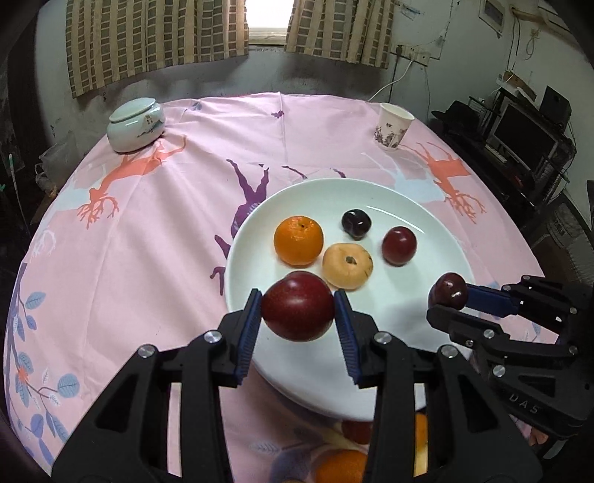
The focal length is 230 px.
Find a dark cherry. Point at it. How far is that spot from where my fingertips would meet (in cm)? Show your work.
Where the fingertips would meet: pixel (296, 295), depth ≈ 13.1 cm
Dark cherry: pixel (355, 222), depth ≈ 23.7 cm
Forward = object depth - fingertip depth = 23.7 - 13.1 = 10.6 cm
Right of the fingertips ≈ 6.3 cm
Down from the fingertips ≈ -4.9 cm
Distance = √(forward² + right² + down²) = √(10.6² + 6.3² + (-4.9)²) = 13.3 cm
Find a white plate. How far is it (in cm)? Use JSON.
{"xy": [308, 373], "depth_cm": 15.5}
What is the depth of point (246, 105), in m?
0.472
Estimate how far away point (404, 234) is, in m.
0.215
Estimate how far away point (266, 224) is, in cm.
22.5
